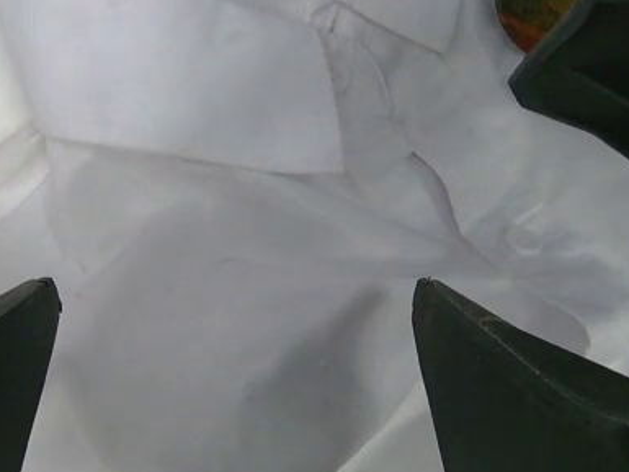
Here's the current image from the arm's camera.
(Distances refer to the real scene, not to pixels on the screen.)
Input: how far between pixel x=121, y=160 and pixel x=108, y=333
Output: Close to 53 mm.
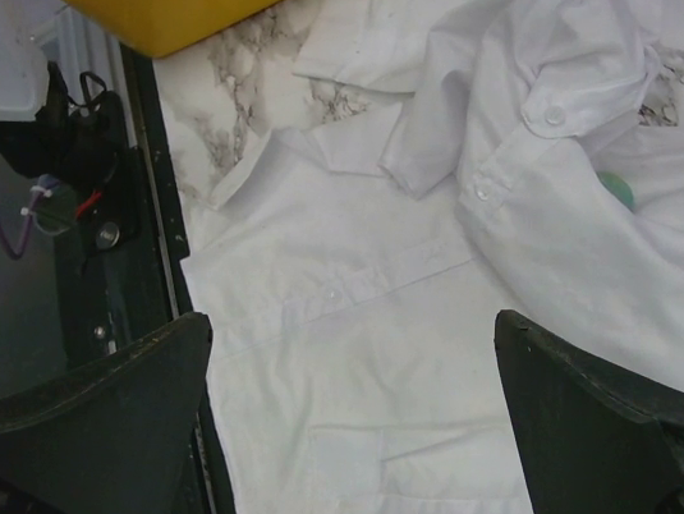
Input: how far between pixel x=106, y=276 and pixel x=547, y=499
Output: Close to 511 mm.
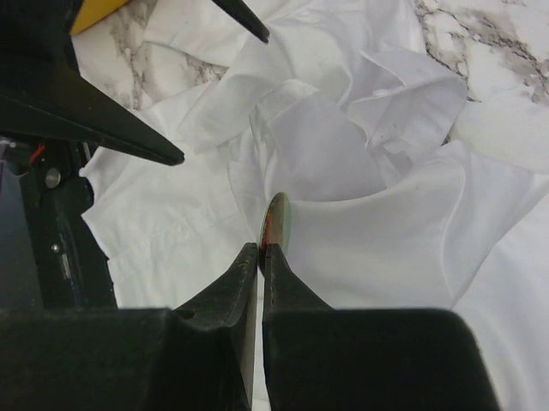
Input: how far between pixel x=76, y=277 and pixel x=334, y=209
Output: Close to 408 mm.
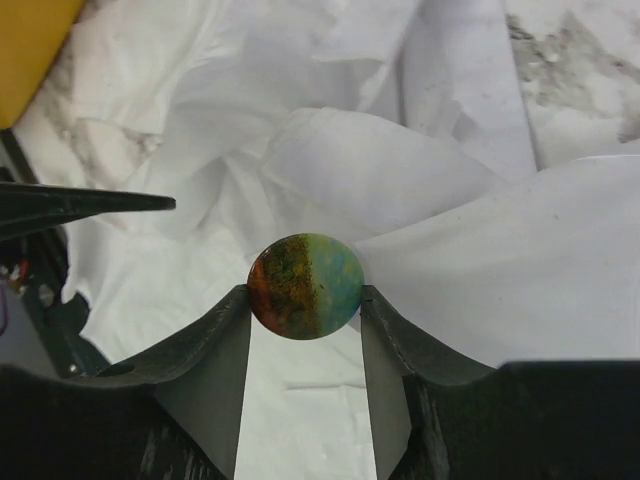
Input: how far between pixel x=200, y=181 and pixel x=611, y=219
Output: Close to 252 mm.
